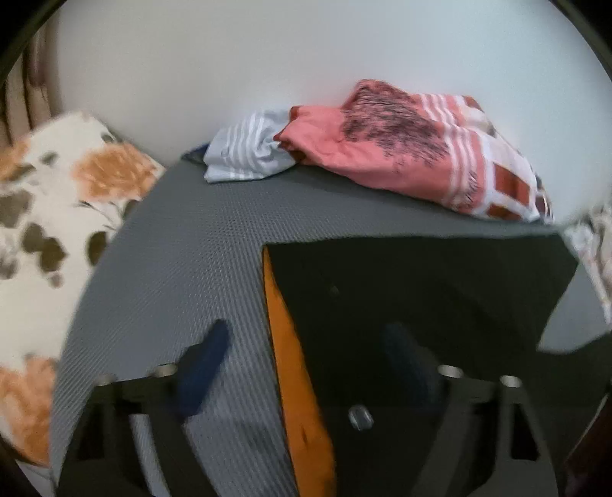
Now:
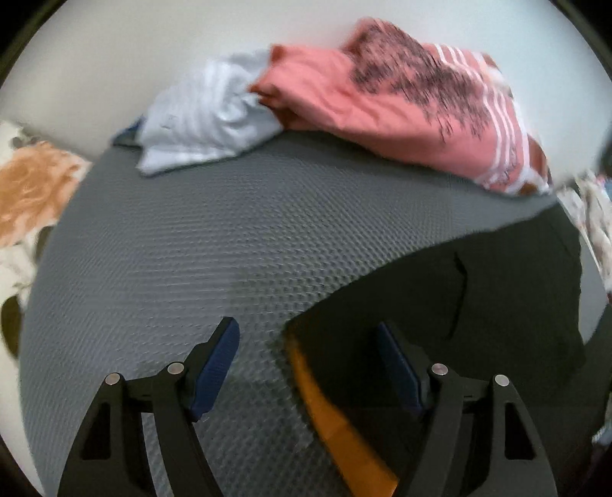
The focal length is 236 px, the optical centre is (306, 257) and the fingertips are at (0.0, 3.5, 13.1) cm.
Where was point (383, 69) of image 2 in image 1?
[361, 123]
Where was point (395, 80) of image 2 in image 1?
[368, 130]
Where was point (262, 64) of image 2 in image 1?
[285, 120]
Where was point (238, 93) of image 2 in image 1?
[267, 139]
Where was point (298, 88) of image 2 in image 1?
[301, 139]
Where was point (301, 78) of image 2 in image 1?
[304, 132]
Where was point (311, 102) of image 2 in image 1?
[309, 148]
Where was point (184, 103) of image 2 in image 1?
[235, 141]
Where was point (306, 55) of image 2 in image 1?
[311, 115]
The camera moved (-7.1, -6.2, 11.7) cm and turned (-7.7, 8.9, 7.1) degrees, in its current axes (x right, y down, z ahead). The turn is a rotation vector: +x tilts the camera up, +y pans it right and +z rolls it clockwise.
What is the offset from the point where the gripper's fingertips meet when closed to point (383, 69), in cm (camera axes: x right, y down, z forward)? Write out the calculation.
Match in image 1: (361, 123)
Lens distortion: too large to triangulate
Estimated depth ≈ 17.9 cm
Right of the camera ≈ 8.0 cm
Down from the camera ≈ -19.8 cm
From the fingertips = (right, down, depth) - fingertips = (8.0, -19.8, 17.9) - (0.0, 3.5, 13.1) = (8.0, -23.3, 4.8) cm
If I closed now, would that point be between the fingertips? no
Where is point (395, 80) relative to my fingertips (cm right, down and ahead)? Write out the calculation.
Match in image 1: (368, 130)
Lens distortion: too large to triangulate
Estimated depth ≈ 18.1 cm
Right of the camera ≈ 9.2 cm
Down from the camera ≈ -18.5 cm
From the fingertips = (right, down, depth) - fingertips = (9.2, -18.5, 18.1) - (0.0, 3.5, 13.1) = (9.2, -22.0, 5.0) cm
If I closed now, would that point be between the fingertips? no
